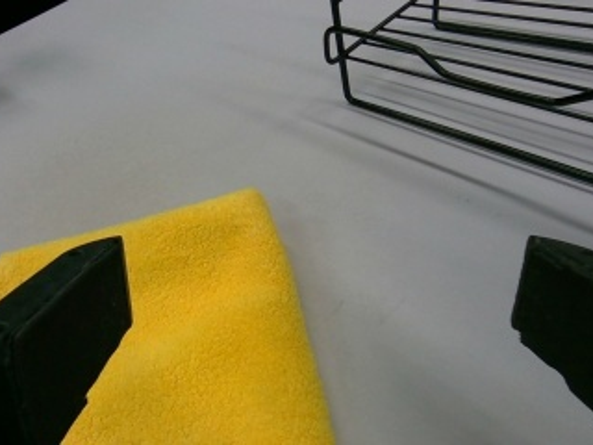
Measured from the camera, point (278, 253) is 17.4 centimetres away.
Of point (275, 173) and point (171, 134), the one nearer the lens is point (275, 173).
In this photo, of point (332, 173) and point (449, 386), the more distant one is point (332, 173).
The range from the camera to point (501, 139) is 21.8 centimetres.
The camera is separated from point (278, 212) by 21.5 centimetres.
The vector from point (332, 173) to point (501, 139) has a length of 9.1 centimetres.
